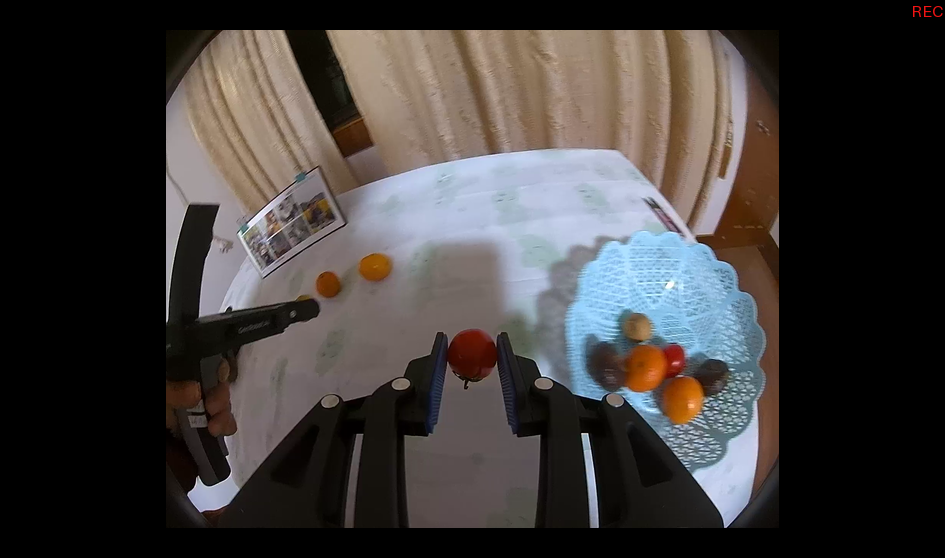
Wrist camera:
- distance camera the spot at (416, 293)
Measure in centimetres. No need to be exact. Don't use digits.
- twenty-seven centimetres
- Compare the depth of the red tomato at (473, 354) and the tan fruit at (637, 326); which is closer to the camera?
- the red tomato
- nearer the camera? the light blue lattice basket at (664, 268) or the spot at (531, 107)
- the light blue lattice basket at (664, 268)
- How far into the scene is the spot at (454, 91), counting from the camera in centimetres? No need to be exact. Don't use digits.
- fifty centimetres
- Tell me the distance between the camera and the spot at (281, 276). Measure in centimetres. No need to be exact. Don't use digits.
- thirty-nine centimetres
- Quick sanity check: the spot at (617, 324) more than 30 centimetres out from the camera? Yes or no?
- no
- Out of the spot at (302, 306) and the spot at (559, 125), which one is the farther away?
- the spot at (559, 125)
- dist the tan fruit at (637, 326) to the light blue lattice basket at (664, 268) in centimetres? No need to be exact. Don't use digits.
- eight centimetres
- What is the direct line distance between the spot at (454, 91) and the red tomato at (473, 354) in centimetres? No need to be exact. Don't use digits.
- sixty-nine centimetres
